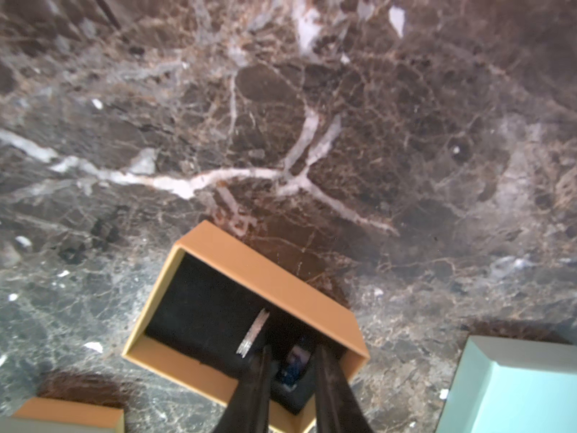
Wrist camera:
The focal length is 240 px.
Relative to the gripper in the camera image, which side does the mint-green lift-off lid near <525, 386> occupy, left or right?
right
Which way should the mint-green lift-off lid be pushed to move it toward the middle of the photo, right or left?
left
Would turning the camera right swing it toward or away from the box near <49, 415>?
away from
